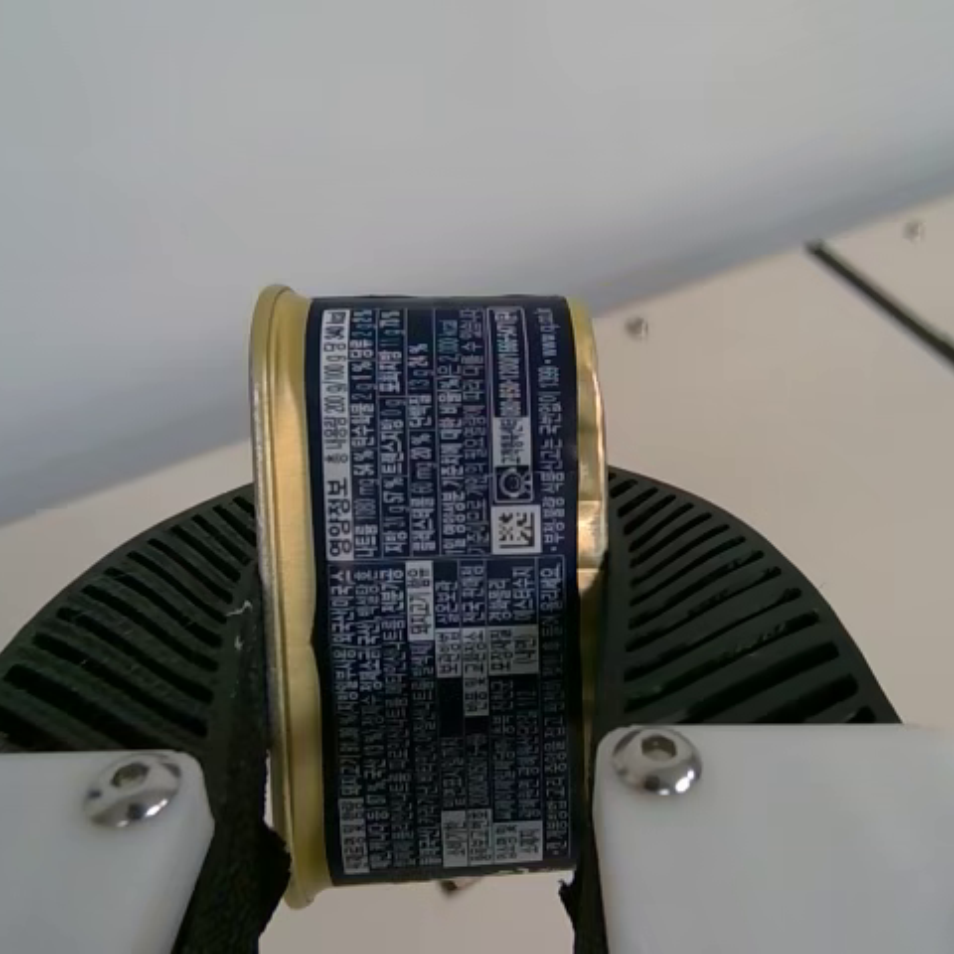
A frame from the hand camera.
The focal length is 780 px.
1. Figure out the length of the can at column 430, row 432. Answer in mm. No need to be exact.
79
2. How wide should I open the fingers to get around the can at column 430, row 432 (mm)? No need to be exact.
44
3. So how far away from us is the can at column 430, row 432 in this picture (mm)? No need to be exact.
101
